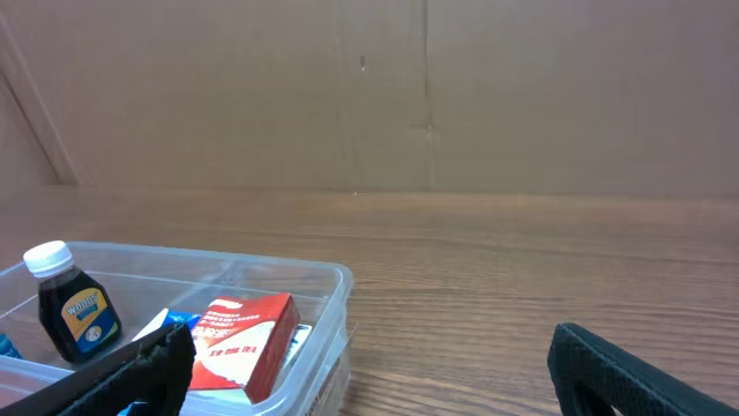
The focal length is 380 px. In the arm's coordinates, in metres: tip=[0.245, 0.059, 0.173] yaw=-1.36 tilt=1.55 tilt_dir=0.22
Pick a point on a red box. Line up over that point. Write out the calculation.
Red box: pixel (245, 328)
Going straight down, the gripper lands: below the picture
Gap right in the picture ≈ -0.101 m
Gap up in the picture ≈ 0.134 m
Picture right, in the arm's axes = (cos(yaw), sin(yaw)) = (cos(-1.36), sin(-1.36)) = (0.209, -0.978)
Picture up, in the arm's axes = (-sin(yaw), cos(yaw)) = (0.978, 0.209)
Move = gap right * picture right + gap up * picture up = -0.101 * (0.209, -0.978) + 0.134 * (0.978, 0.209) = (0.110, 0.127) m
Target = tip + move = (0.245, 0.059) + (0.110, 0.127) = (0.355, 0.186) m
Length of the move = sqrt(0.110^2 + 0.127^2) = 0.168 m
Lined up already (within 0.02 m)? 0.168 >= 0.02, so no
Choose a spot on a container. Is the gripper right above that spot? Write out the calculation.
Container: pixel (155, 277)
Going straight down, the gripper lands: below the picture
Gap right in the picture ≈ -0.220 m
Gap up in the picture ≈ 0.222 m
Picture right, in the arm's axes = (cos(yaw), sin(yaw)) = (cos(-1.36), sin(-1.36)) = (0.209, -0.978)
Picture up, in the arm's axes = (-sin(yaw), cos(yaw)) = (0.978, 0.209)
Move = gap right * picture right + gap up * picture up = -0.220 * (0.209, -0.978) + 0.222 * (0.978, 0.209) = (0.171, 0.262) m
Target = tip + move = (0.245, 0.059) + (0.171, 0.262) = (0.416, 0.321) m
Length of the move = sqrt(0.171^2 + 0.262^2) = 0.313 m
Lined up (within 0.02 m)? 0.313 >= 0.02, so no
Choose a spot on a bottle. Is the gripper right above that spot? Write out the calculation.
Bottle: pixel (77, 317)
Going straight down, the gripper lands: below the picture
Gap right in the picture ≈ -0.284 m
Gap up in the picture ≈ 0.191 m
Picture right, in the arm's axes = (cos(yaw), sin(yaw)) = (cos(-1.36), sin(-1.36)) = (0.209, -0.978)
Picture up, in the arm's axes = (-sin(yaw), cos(yaw)) = (0.978, 0.209)
Move = gap right * picture right + gap up * picture up = -0.284 * (0.209, -0.978) + 0.191 * (0.978, 0.209) = (0.127, 0.318) m
Target = tip + move = (0.245, 0.059) + (0.127, 0.318) = (0.372, 0.377) m
Length of the move = sqrt(0.127^2 + 0.318^2) = 0.342 m
Lined up (within 0.02 m)? 0.342 >= 0.02, so no
